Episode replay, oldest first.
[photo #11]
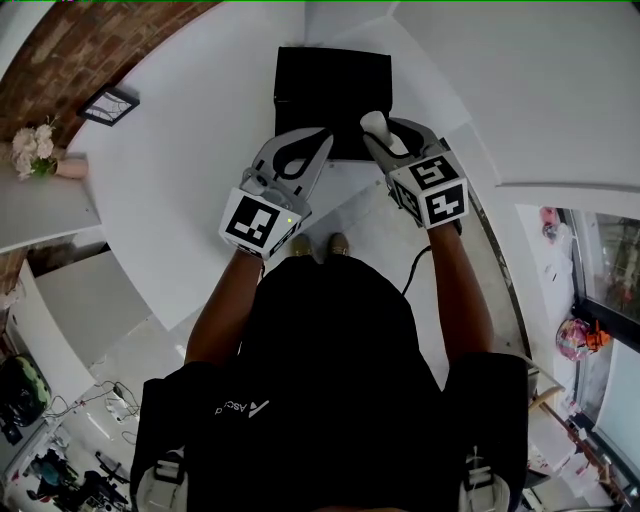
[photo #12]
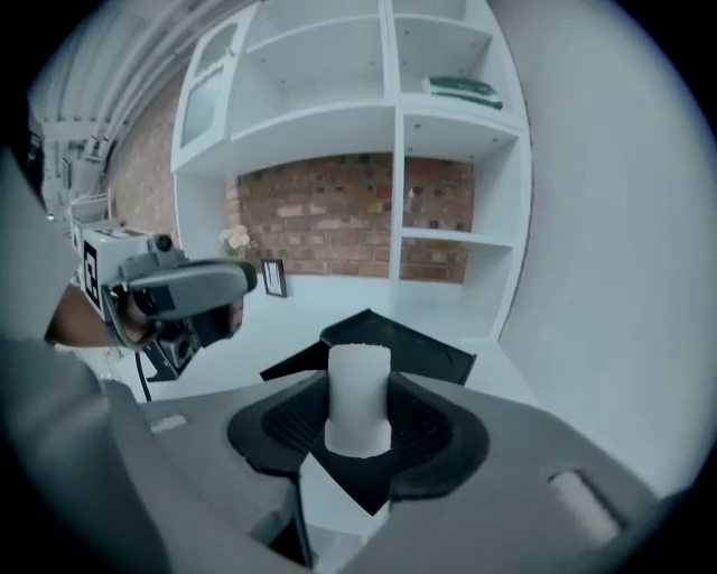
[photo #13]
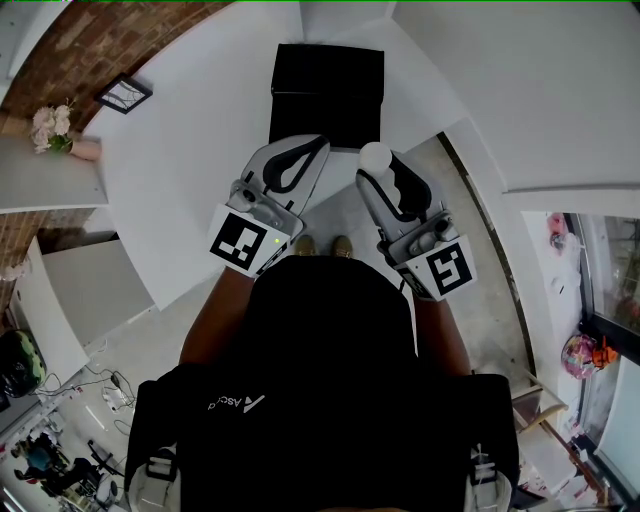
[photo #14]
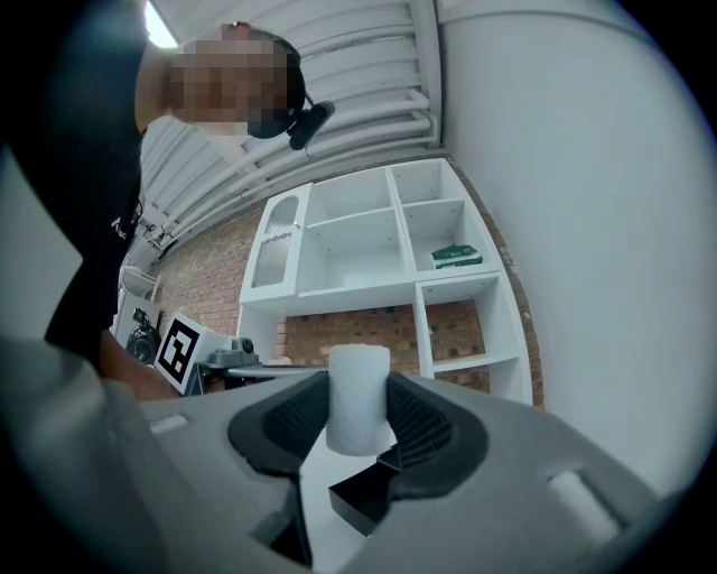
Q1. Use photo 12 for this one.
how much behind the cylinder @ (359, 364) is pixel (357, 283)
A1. 52.5 cm

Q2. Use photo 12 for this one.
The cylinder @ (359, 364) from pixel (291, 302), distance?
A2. 58.0 cm

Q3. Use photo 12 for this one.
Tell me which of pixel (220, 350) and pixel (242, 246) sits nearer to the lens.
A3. pixel (220, 350)

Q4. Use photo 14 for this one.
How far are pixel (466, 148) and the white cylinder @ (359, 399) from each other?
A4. 162.3 cm

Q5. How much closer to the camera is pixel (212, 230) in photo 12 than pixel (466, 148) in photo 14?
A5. 40.5 cm

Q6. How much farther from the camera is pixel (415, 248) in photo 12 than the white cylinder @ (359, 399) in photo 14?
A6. 55.4 cm

